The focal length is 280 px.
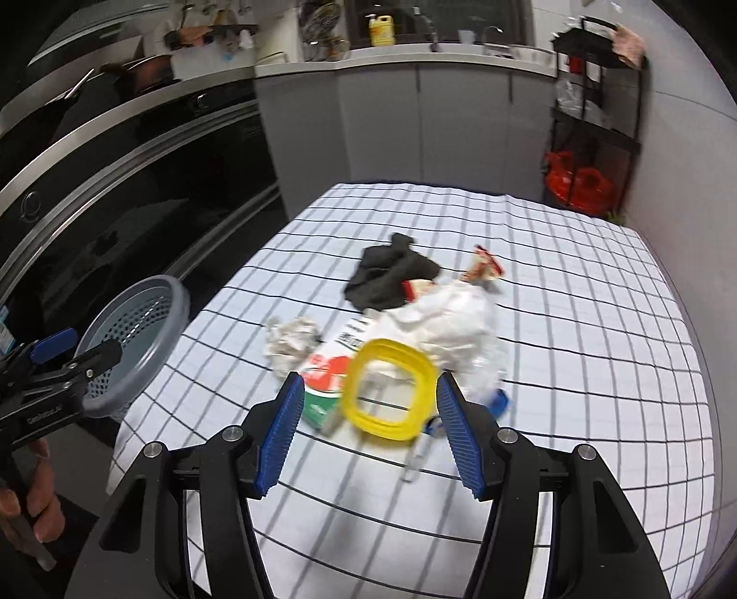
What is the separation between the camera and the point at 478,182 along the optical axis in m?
1.042

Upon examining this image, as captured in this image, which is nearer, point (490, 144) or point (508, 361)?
point (508, 361)

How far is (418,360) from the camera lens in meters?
0.221

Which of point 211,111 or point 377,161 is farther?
point 377,161

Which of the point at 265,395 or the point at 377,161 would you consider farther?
the point at 377,161

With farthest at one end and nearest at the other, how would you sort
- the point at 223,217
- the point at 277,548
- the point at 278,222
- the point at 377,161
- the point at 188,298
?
the point at 377,161 > the point at 278,222 > the point at 223,217 > the point at 188,298 > the point at 277,548

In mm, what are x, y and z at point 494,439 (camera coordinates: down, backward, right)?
(37, -72, 36)

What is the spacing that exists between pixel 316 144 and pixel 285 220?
341 mm

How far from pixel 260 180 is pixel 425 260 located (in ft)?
2.326

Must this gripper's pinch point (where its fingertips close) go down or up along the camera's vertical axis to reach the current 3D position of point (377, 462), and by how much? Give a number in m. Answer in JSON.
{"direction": "down", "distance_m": 0.077}

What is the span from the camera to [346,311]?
12.28 inches

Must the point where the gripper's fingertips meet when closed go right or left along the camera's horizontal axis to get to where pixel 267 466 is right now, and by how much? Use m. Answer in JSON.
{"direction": "left", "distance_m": 0.030}

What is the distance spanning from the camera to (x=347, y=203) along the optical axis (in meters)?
0.505

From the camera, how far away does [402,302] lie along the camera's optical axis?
29.4cm

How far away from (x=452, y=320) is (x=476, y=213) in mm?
310

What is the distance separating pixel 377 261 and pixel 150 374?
0.313 meters

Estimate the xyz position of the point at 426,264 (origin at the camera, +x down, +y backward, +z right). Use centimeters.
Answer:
(-5.0, -27.7, 5.6)

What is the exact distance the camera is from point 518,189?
982mm

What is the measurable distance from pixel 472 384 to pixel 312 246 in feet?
1.010

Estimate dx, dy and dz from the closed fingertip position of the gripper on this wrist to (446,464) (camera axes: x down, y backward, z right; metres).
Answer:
(0.078, -0.059, 0.056)

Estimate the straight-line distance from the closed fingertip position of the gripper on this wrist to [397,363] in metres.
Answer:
0.101

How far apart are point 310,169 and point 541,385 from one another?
1035 mm

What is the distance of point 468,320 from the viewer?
21.1cm

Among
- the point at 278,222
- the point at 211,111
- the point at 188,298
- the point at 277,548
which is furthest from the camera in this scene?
the point at 278,222

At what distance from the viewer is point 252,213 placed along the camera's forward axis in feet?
2.507

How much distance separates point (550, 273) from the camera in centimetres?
32.1

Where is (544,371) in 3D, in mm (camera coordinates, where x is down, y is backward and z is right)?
(55, -229, 166)
